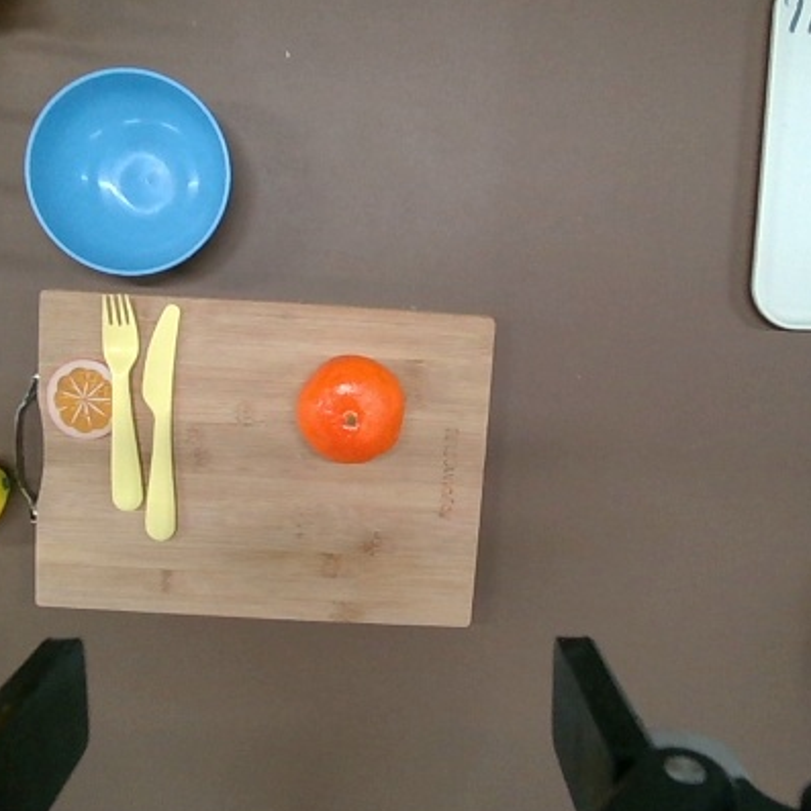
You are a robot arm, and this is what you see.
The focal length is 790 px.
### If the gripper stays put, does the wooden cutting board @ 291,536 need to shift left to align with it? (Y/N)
N.

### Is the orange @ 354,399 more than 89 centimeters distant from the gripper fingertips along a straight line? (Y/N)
N.

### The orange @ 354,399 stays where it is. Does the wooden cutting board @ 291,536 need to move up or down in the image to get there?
Up.

